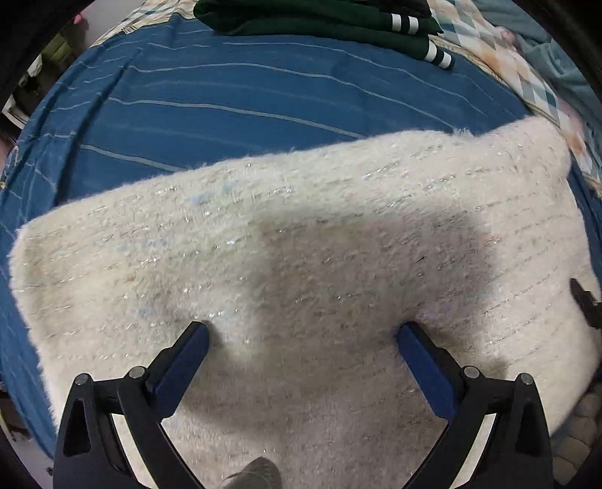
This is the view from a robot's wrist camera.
Input: What distance separates the point at (x=225, y=128) from the camera? (in cm) A rough figure will do.
Output: 12 cm
Input: distance camera the point at (x=107, y=245)
(in cm) A rough figure will do.
Output: 11 cm
Input: Camera distance of the point at (x=385, y=146)? (in cm) A rough figure will do.
Output: 12 cm
Input: How far back from the lens is the point at (x=194, y=205)? (in cm) A rough figure will do.
Output: 11 cm
Input: In the actual world, the point at (x=306, y=114) is how far from the point at (x=321, y=194)? (in cm) A rough figure will do.
Output: 5 cm
Input: what is distance between the point at (x=194, y=205) and the point at (x=385, y=146)
(in cm) A rough figure will do.
Output: 11 cm
Input: From where this photo was taken, how far away is the point at (x=322, y=168)? (in cm) A rough figure will do.
Output: 12 cm
